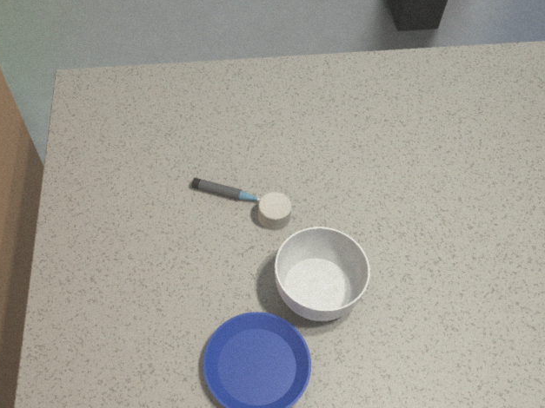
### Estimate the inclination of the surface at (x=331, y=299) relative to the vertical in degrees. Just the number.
90

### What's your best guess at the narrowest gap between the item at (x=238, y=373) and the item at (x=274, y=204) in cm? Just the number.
14.1

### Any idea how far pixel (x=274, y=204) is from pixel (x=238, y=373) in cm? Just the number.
25.3

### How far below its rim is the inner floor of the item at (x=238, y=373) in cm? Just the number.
1.3

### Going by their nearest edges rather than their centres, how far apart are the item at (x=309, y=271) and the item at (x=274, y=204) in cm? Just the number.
4.8

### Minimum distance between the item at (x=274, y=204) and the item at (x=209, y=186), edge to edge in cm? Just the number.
0.4

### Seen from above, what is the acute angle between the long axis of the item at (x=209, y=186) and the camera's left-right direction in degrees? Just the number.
16

